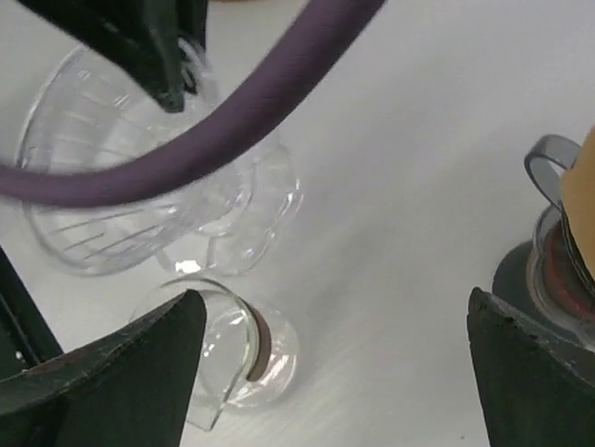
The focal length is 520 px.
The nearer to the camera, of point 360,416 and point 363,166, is point 360,416.
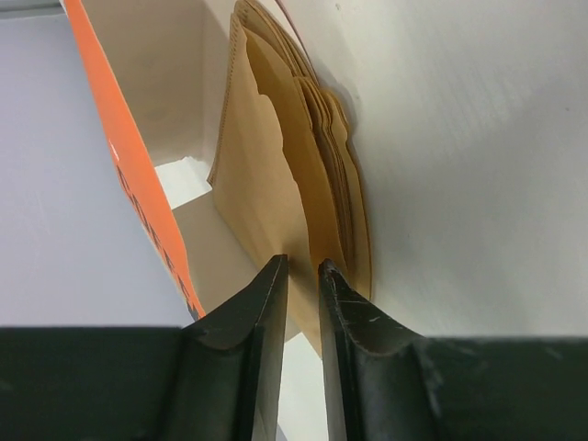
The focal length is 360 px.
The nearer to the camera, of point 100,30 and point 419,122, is point 419,122.
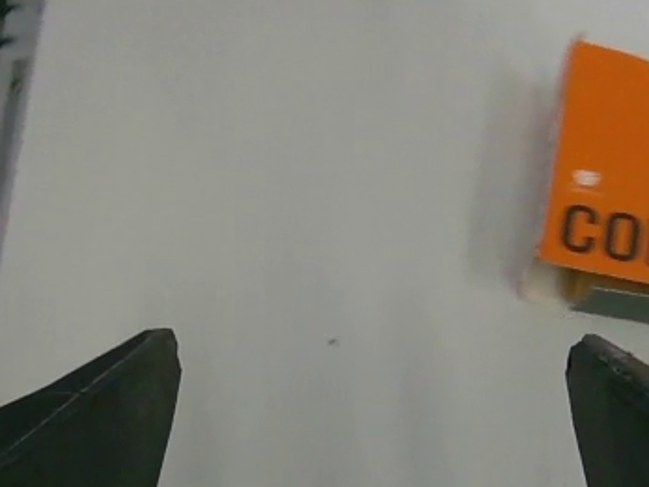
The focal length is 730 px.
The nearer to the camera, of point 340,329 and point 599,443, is point 599,443.
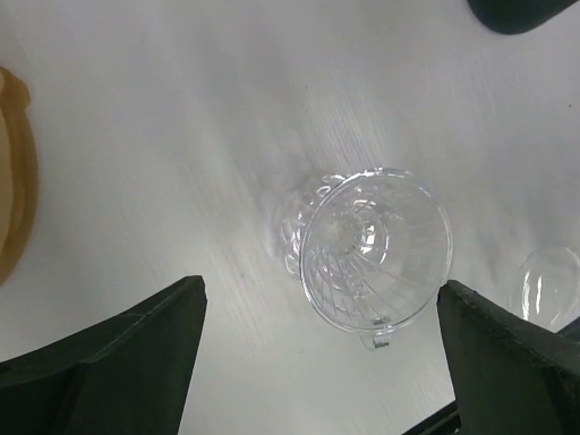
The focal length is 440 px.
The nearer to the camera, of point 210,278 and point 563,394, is point 563,394.
